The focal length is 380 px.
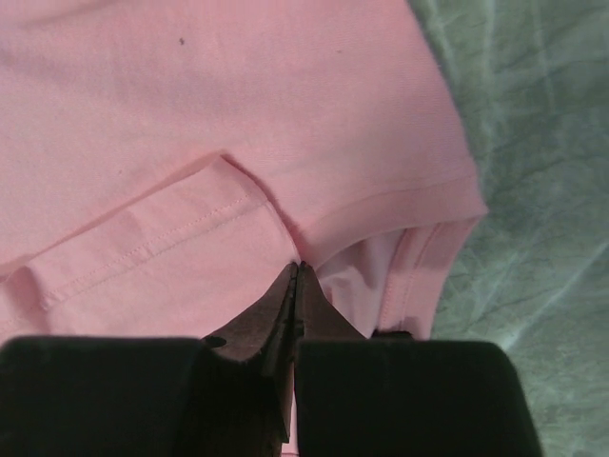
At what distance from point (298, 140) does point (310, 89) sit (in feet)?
0.057

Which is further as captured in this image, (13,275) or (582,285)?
(13,275)

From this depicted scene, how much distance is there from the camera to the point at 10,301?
181mm

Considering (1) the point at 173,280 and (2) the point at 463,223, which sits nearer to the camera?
(2) the point at 463,223

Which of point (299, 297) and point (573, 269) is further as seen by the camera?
point (573, 269)

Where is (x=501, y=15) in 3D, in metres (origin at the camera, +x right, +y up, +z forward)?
(0.056, 0.062, 0.109)

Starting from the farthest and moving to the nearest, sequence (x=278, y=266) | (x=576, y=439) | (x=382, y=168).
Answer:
(x=576, y=439), (x=278, y=266), (x=382, y=168)

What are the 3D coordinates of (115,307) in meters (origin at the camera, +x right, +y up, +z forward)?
(-0.094, -0.038, 0.178)

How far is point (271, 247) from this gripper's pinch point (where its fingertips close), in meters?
0.015

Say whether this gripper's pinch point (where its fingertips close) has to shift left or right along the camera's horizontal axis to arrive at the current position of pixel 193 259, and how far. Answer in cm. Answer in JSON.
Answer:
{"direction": "left", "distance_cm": 4.5}

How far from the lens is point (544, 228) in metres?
0.139

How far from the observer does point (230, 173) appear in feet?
0.463

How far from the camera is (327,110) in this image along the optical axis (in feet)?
0.414

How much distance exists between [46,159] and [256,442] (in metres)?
0.143

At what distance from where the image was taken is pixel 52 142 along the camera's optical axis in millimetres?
143

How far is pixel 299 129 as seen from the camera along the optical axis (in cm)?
13.0

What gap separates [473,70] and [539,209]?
0.186 feet

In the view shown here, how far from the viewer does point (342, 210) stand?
14.2 cm

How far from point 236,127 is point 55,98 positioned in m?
0.068

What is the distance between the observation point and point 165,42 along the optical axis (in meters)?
0.122

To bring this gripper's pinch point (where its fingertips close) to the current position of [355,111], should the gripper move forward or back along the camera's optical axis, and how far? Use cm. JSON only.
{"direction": "back", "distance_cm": 2.4}

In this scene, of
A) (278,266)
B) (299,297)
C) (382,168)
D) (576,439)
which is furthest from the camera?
(576,439)

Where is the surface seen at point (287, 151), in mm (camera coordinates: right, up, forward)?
(-9, 27, 134)

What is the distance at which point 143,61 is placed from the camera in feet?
0.411

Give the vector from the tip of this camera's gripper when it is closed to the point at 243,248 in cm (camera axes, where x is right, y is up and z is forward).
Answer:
(-2.3, 0.9, 0.5)
